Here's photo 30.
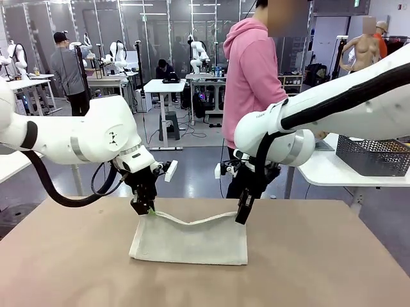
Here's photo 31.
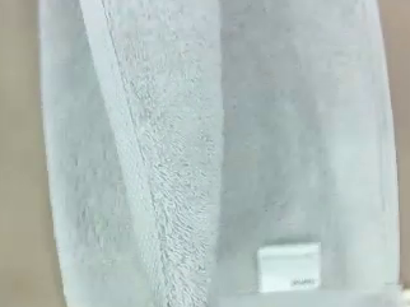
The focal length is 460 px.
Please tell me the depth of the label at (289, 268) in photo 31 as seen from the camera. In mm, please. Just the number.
232
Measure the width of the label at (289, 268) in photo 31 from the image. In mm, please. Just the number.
32
